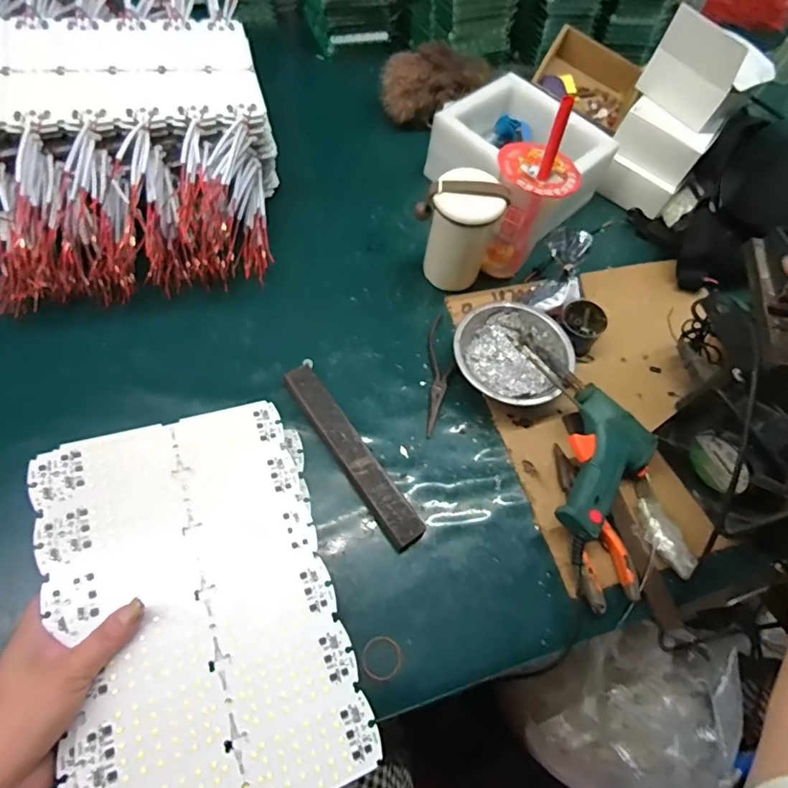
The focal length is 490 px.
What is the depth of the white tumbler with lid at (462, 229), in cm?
56.4
